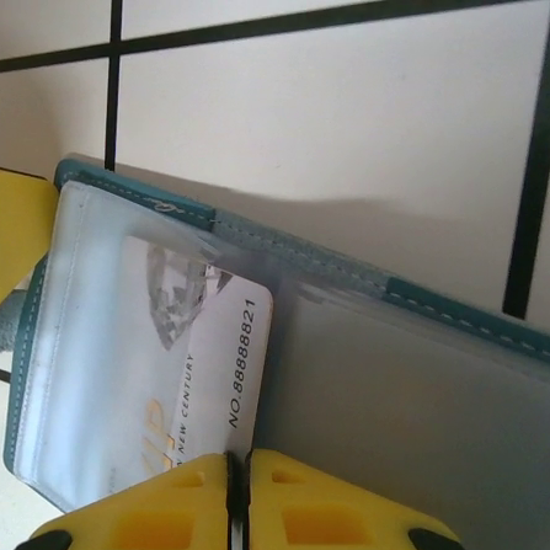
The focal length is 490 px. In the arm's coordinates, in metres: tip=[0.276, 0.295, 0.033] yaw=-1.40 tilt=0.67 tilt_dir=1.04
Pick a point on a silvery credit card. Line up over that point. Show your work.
Silvery credit card: at (215, 334)
Going straight down, the gripper lands at: (284, 446)
Offset right in the picture ≈ -0.011 m
Offset up in the picture ≈ 0.026 m
Picture right, in the arm's axes = (cos(yaw), sin(yaw)) = (cos(-1.40), sin(-1.40)) = (0.170, -0.985)
Picture up, in the arm's axes = (-sin(yaw), cos(yaw)) = (0.985, 0.170)
Move = offset right · picture right + offset up · picture up = -0.011 · (0.170, -0.985) + 0.026 · (0.985, 0.170) = (0.024, 0.015) m
Target = tip + move = (0.276, 0.295) + (0.024, 0.015) = (0.300, 0.310) m
Distance to move = √(0.024² + 0.015²) = 0.028 m
Already lined up (within 0.02 m)? 0.028 ≥ 0.02, so no
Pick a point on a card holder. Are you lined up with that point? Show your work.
Card holder: at (324, 255)
Going straight down, the gripper lands at: (284, 446)
Offset right in the picture ≈ 0.010 m
Offset up in the picture ≈ 0.043 m
Picture right, in the arm's axes = (cos(yaw), sin(yaw)) = (cos(-1.40), sin(-1.40)) = (0.170, -0.985)
Picture up, in the arm's axes = (-sin(yaw), cos(yaw)) = (0.985, 0.170)
Move = offset right · picture right + offset up · picture up = 0.010 · (0.170, -0.985) + 0.043 · (0.985, 0.170) = (0.044, -0.003) m
Target = tip + move = (0.276, 0.295) + (0.044, -0.003) = (0.320, 0.292) m
Distance to move = √(0.044² + (-0.003)²) = 0.044 m
Lined up (within 0.02 m)? 0.044 ≥ 0.02, so no
